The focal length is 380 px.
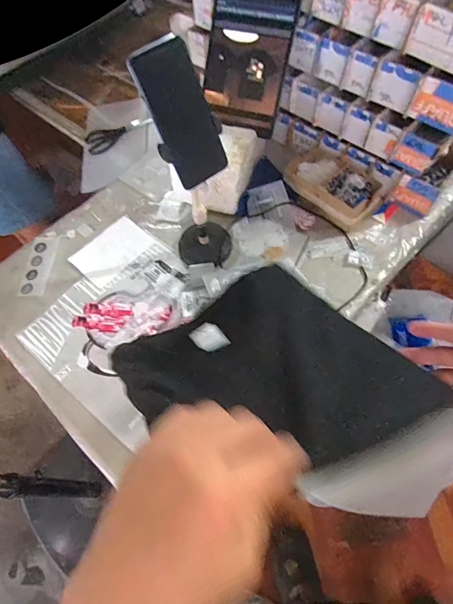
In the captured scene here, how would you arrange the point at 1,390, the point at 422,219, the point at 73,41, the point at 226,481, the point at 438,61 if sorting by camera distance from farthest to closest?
the point at 1,390 > the point at 73,41 > the point at 422,219 > the point at 438,61 > the point at 226,481

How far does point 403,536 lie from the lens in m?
1.179

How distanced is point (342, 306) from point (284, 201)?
0.252m

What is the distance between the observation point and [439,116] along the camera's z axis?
2.153 feet

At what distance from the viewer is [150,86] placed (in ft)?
1.497

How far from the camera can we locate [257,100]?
0.767 meters

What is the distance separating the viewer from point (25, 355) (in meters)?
0.679

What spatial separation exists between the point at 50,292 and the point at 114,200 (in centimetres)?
25.3

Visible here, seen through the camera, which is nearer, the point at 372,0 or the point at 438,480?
the point at 372,0

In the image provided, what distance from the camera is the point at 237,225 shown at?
78.7cm

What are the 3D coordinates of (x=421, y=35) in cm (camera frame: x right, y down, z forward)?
(31.9, -43.4, 61.7)

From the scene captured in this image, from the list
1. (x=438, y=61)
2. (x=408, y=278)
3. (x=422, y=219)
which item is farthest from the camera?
(x=408, y=278)

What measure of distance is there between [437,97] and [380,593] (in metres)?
1.308

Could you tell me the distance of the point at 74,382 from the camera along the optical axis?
2.146ft

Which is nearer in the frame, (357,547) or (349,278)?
(349,278)

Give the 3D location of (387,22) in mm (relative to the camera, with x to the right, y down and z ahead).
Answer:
(270, -469, 634)

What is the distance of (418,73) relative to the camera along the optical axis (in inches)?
24.71

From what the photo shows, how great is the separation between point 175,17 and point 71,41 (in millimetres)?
327

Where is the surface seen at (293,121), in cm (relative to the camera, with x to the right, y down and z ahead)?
(15.1, -40.3, 84.6)

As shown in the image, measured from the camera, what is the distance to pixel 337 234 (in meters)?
0.775

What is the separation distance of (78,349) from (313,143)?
659 millimetres

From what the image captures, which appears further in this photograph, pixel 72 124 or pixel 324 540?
pixel 324 540

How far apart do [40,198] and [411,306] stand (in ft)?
3.836
